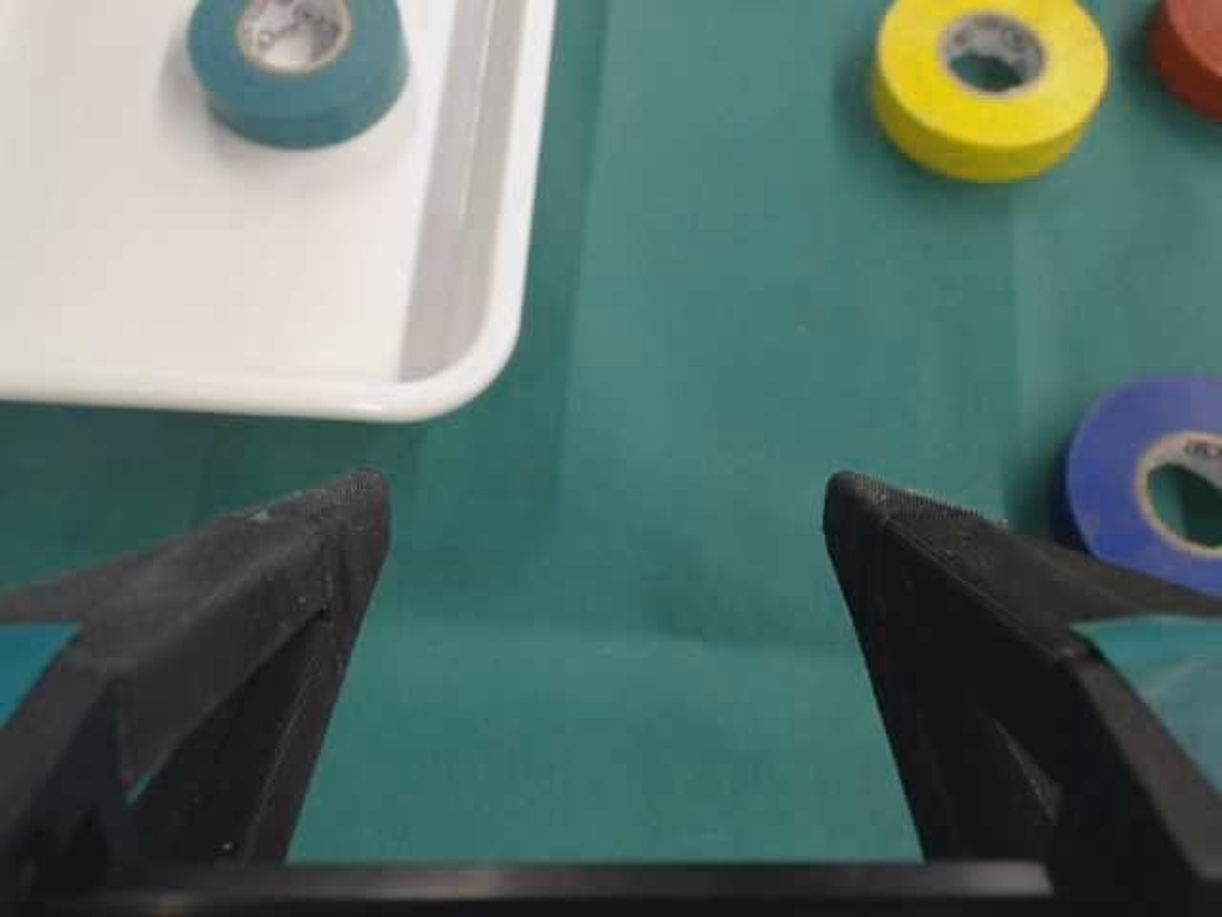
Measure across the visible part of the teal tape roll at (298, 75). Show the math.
Actual size ≈ 6.7 cm
Edge pixels: (197, 74), (405, 74)
Apparent size = 405 - 197 = 208 px
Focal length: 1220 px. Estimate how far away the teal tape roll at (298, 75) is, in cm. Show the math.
Depth = focal length × actual size / apparent size = 1220 × 6.7 / 208 = 39.3 cm
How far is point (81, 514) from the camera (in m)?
0.357
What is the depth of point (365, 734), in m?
0.332
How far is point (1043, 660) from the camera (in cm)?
10.2
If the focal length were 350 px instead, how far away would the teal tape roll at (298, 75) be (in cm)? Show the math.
Depth = focal length × actual size / apparent size = 350 × 6.7 / 208 = 11.3 cm
